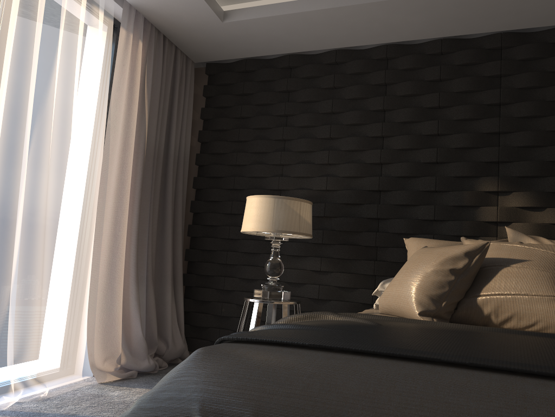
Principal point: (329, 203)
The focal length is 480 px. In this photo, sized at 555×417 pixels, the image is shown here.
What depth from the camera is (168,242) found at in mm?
3623

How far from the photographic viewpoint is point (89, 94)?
116 inches

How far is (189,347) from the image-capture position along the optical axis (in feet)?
12.3

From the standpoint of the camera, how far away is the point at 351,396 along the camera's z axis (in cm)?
113

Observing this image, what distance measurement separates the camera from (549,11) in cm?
297

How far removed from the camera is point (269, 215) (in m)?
2.89

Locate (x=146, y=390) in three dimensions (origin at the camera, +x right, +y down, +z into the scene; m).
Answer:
(-1.13, 1.15, 2.93)

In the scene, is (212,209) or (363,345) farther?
(212,209)

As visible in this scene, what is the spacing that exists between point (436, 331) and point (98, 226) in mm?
2342

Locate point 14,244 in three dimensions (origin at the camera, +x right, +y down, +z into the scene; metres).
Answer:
(-1.59, 0.20, 2.41)

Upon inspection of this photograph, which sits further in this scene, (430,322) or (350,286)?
(350,286)

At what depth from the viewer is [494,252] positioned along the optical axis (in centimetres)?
223

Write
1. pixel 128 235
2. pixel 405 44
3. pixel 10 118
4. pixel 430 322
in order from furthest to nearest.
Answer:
1. pixel 405 44
2. pixel 128 235
3. pixel 10 118
4. pixel 430 322

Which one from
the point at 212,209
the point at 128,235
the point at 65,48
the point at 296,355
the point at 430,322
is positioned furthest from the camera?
the point at 212,209

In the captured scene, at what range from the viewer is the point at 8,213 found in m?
2.40

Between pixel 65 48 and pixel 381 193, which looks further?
pixel 381 193

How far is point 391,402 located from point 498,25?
2825mm

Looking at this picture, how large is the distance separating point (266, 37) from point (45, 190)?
1.87 m

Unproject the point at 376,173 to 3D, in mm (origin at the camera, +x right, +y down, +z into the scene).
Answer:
(341, -219, 3451)

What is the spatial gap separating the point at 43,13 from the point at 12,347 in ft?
5.72

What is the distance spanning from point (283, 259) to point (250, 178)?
2.34 ft

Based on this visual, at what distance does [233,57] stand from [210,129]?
2.06 feet

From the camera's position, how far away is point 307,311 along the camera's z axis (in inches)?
136
